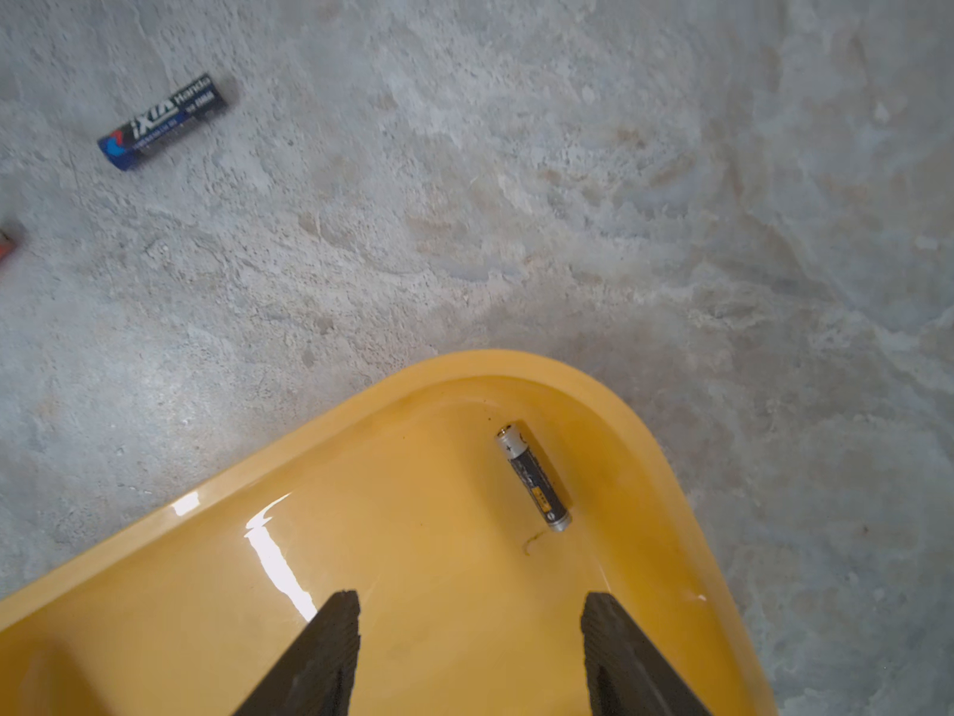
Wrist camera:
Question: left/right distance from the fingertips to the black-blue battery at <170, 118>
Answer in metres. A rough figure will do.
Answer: 0.11 metres left.

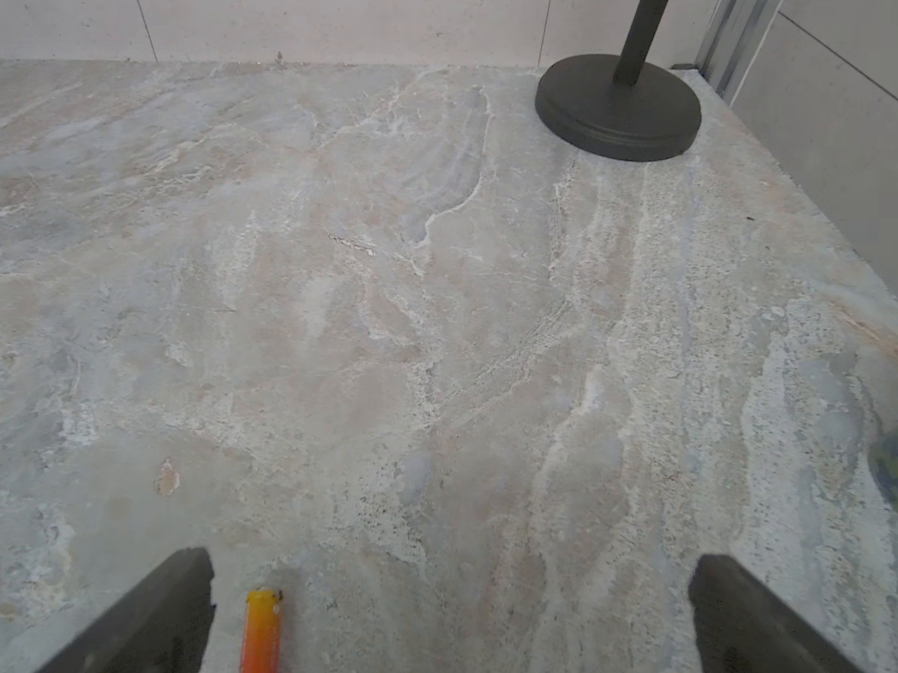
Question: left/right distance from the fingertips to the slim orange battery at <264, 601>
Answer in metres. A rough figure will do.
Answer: 0.06 metres left.

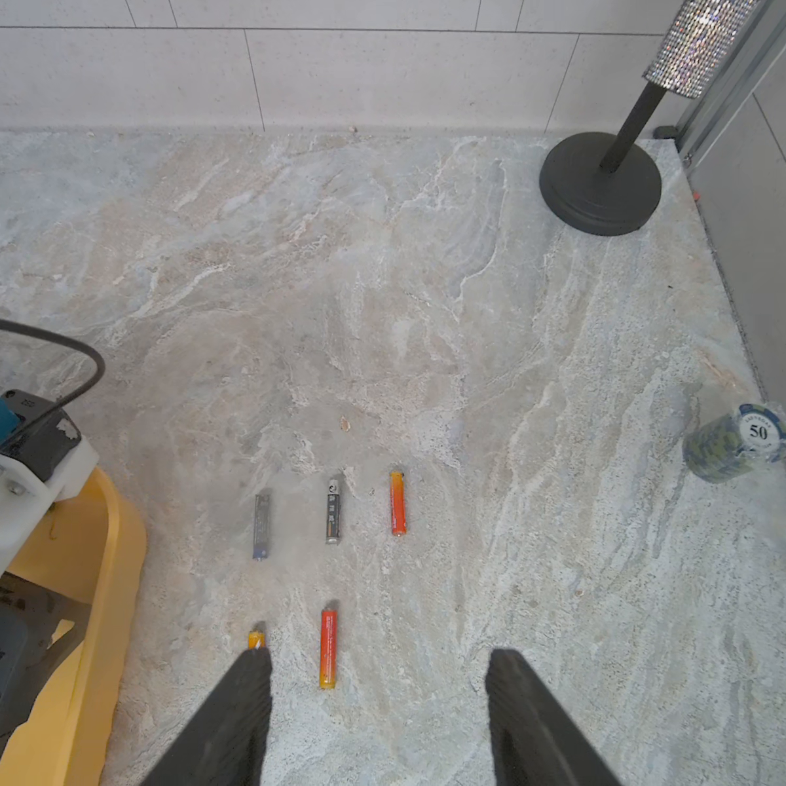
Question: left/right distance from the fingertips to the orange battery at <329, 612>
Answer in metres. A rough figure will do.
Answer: 0.03 metres left.

